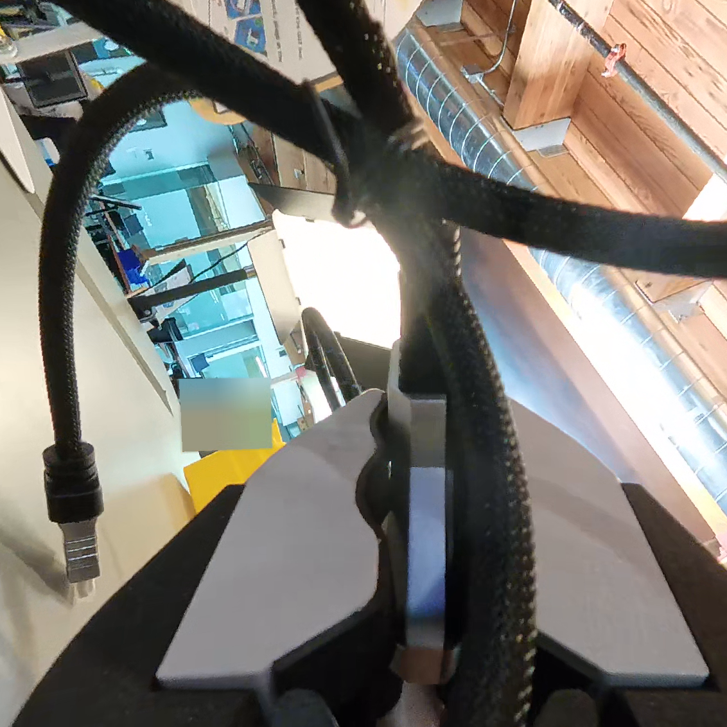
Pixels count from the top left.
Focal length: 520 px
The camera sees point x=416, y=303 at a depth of eight centimetres.
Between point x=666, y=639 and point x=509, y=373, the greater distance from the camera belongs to point x=509, y=373.
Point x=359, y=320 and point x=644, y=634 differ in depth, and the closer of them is point x=644, y=634.
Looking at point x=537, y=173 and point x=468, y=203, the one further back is point x=537, y=173.
